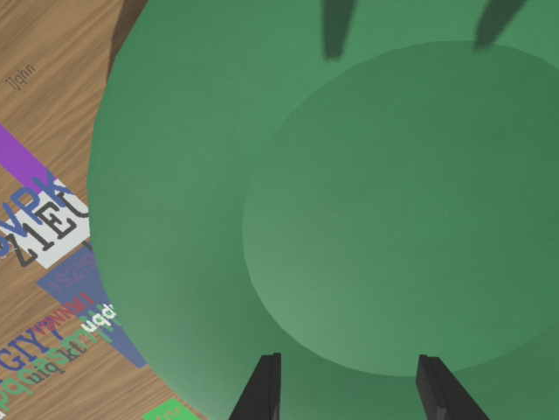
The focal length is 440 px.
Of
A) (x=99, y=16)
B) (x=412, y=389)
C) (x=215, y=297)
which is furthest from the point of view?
(x=412, y=389)

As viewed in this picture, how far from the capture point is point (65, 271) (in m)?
0.198

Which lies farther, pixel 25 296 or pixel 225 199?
pixel 25 296

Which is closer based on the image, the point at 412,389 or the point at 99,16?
the point at 99,16

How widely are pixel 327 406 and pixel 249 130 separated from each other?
142mm

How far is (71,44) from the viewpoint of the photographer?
0.156 metres

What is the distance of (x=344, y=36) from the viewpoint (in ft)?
0.475

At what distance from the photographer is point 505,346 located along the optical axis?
0.204m

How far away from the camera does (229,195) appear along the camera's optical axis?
173 millimetres

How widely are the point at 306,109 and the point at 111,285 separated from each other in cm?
10.5

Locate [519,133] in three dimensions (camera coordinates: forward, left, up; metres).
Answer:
(0.160, -0.090, 0.029)

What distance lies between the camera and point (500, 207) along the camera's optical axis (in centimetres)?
17.3

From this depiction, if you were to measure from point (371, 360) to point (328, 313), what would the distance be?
0.036m

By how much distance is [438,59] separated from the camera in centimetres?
15.0

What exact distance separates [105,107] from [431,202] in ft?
0.413

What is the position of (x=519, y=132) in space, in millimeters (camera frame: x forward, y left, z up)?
(159, -90, 29)

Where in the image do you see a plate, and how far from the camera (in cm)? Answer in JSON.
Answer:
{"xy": [389, 201], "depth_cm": 17.3}

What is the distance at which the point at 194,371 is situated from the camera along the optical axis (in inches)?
7.97
